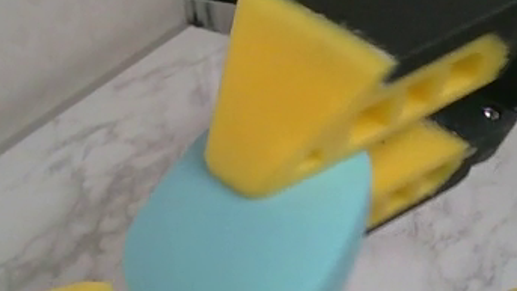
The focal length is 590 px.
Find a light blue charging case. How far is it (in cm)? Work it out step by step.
Location: (238, 266)
Opposite edges: (123, 248), (348, 272)
Apparent span = √((348 − 123)² + (272 − 248)²) = 226 px
Actual span ≈ 4.3 cm
Depth = focal length × actual span / apparent span = 590 × 4.3 / 226 = 11.2 cm
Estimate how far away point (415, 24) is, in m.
0.107
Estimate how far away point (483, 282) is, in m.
0.468
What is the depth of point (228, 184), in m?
0.118
